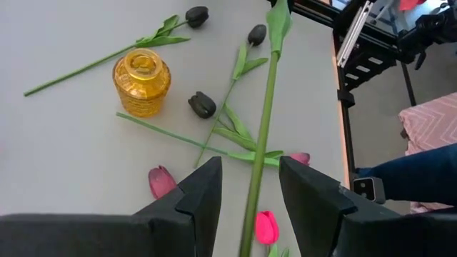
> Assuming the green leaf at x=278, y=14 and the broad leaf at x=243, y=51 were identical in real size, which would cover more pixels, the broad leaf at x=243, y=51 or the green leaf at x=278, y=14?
The green leaf
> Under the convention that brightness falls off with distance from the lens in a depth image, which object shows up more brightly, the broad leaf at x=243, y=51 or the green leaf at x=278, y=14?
The green leaf
